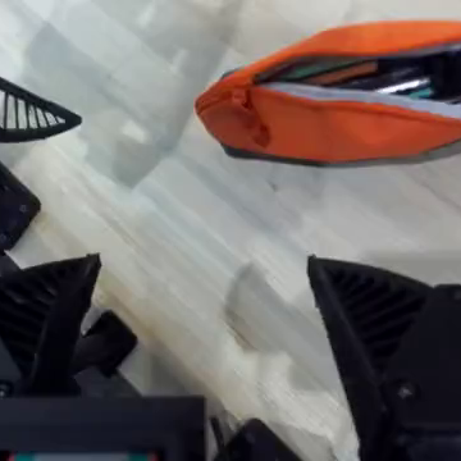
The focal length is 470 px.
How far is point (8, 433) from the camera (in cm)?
9.6
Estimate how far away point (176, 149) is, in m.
0.450
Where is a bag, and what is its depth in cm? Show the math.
Position in the image: (361, 95)
Endpoints: (353, 25), (367, 160)
Apparent span = sqrt((367 - 353)^2 + (160 - 25)^2) = 136 px
True span: about 9.7 cm
Distance = focal length * true span / apparent span = 470 * 9.7 / 136 = 33.5 cm
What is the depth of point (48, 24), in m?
0.495
